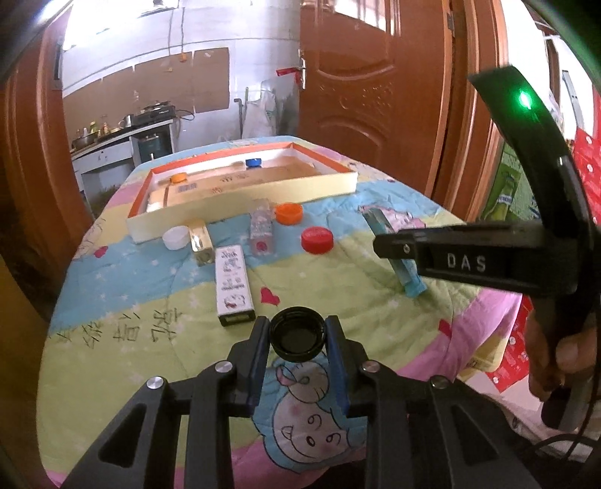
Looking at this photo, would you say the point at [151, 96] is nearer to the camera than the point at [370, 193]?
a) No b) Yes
a) No
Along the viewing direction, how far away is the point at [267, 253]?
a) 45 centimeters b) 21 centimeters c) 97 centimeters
b) 21 centimeters
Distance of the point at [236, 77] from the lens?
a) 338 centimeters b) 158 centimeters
b) 158 centimeters
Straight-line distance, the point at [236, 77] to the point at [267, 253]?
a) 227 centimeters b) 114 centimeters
a) 227 centimeters
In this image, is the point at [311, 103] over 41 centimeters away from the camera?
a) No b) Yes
b) Yes
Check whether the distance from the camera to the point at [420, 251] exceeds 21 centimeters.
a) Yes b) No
b) No
